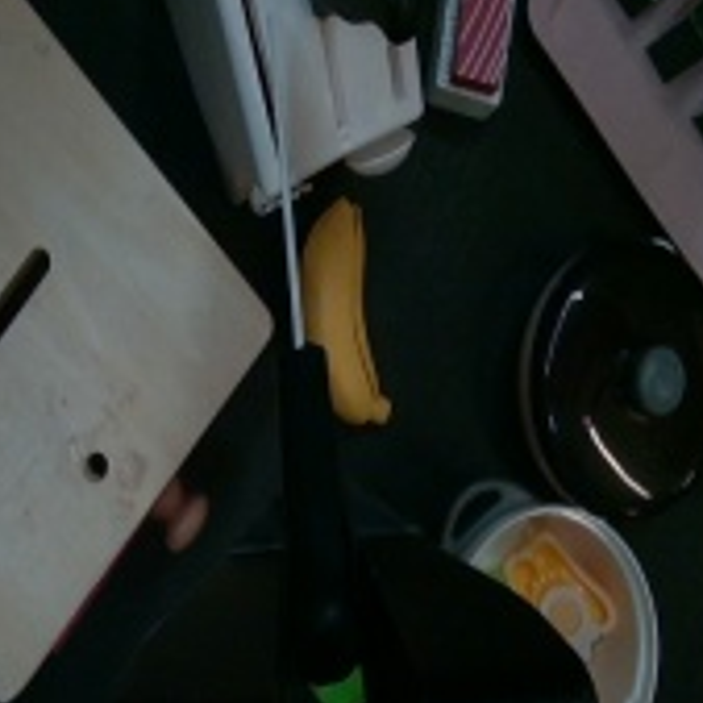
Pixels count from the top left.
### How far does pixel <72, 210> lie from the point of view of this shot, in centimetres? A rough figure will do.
Estimated at 23 centimeters.

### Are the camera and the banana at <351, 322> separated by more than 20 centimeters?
Yes

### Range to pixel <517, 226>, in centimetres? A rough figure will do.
Roughly 39 centimeters from the viewpoint.

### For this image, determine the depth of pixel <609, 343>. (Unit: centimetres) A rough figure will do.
Its depth is about 35 centimeters.

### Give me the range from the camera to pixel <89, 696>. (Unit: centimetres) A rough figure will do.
Somewhere near 33 centimeters.

